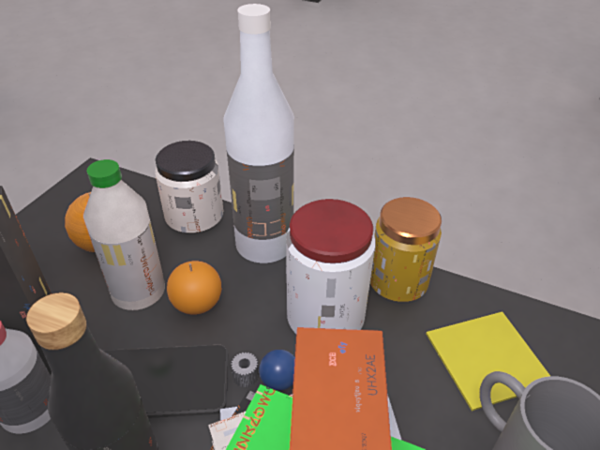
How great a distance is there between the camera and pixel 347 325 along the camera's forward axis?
0.562m

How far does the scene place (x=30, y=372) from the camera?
1.557 ft

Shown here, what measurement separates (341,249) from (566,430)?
0.252 metres

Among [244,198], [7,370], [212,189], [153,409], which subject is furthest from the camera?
[212,189]

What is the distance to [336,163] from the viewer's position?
207.0cm

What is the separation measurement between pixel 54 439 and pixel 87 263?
0.229m

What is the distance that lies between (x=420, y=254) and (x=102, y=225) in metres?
0.328

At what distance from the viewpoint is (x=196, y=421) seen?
51.9 centimetres

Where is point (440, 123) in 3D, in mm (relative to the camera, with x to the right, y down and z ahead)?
(598, -434, 2295)

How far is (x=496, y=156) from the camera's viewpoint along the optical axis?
83.35 inches

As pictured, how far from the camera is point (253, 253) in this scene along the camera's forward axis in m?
0.668

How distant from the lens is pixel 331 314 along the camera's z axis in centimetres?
54.2

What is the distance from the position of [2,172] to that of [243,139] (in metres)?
1.793

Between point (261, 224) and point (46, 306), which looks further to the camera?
point (261, 224)

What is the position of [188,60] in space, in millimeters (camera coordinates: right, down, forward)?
(-561, -832, 2719)

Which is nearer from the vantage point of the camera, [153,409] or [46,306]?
[46,306]

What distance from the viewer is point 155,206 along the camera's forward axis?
2.478ft
